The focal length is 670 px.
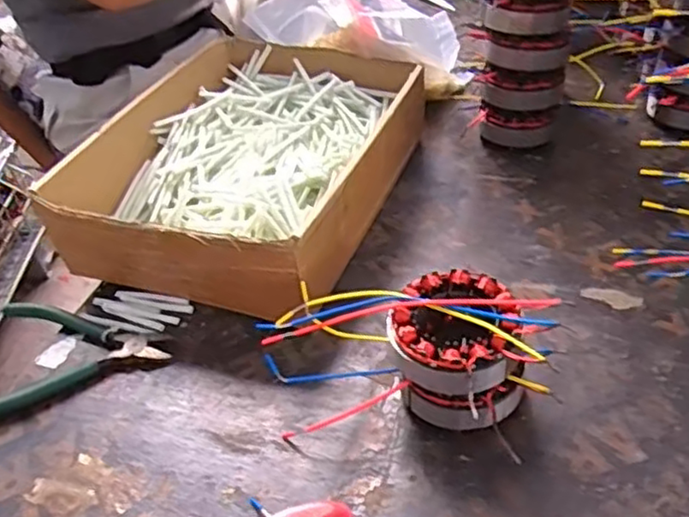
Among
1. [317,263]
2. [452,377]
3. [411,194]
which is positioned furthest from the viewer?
[411,194]

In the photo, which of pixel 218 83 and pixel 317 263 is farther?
pixel 218 83

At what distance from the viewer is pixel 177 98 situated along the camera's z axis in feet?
2.266

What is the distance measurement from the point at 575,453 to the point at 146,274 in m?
0.361

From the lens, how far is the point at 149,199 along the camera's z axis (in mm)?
626

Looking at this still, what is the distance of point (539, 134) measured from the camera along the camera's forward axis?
2.280ft

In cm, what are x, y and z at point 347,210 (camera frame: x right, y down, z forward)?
(0.2, -3.9, 54.7)

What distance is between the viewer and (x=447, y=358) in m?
0.407

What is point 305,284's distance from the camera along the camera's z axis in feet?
1.612

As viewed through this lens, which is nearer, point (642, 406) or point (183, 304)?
point (642, 406)

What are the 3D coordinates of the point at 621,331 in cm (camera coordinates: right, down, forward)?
(21.2, 5.6, 50.3)

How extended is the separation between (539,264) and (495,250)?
42 mm

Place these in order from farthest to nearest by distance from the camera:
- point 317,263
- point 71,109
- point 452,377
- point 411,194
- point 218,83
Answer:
point 71,109 → point 218,83 → point 411,194 → point 317,263 → point 452,377

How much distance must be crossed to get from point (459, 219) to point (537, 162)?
126 mm

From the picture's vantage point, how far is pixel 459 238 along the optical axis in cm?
60.6

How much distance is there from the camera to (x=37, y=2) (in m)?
0.925

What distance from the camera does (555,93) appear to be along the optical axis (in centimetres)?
68.8

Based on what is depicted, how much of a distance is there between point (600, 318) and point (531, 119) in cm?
25.8

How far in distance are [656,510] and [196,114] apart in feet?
1.760

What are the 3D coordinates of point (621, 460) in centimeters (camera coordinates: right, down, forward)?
(17.8, 13.0, 42.3)

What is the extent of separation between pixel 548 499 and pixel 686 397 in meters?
0.131

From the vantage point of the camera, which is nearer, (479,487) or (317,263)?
(479,487)

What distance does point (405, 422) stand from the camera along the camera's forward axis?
462 mm
